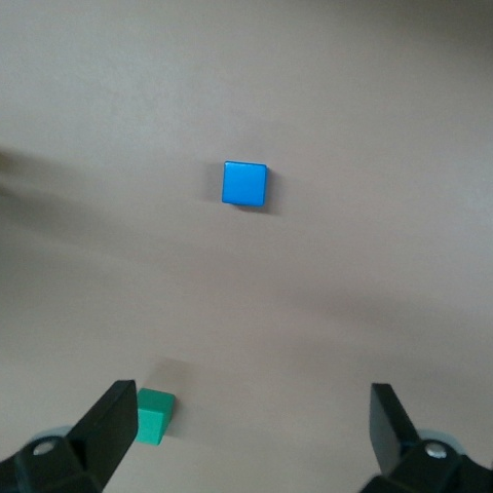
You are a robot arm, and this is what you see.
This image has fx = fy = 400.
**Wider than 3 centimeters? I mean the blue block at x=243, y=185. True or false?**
True

